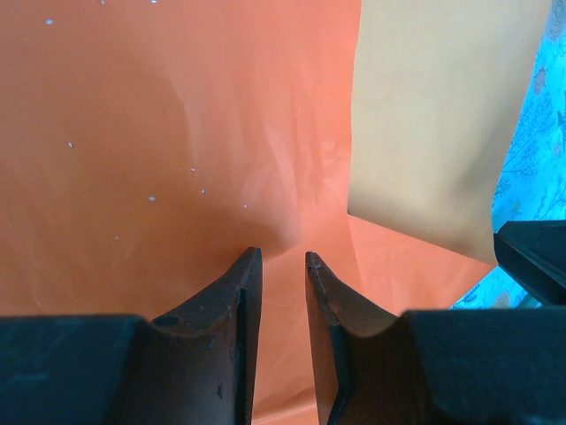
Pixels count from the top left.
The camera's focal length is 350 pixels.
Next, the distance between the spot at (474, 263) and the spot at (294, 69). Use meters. Approximately 0.219 m.
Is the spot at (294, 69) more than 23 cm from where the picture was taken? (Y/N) N
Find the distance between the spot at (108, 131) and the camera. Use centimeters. That's 12.9 cm.
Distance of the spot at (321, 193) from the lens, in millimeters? Roughly 185 mm.
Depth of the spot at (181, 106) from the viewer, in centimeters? 14.0 cm from the camera.
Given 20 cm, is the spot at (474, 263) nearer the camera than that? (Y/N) N
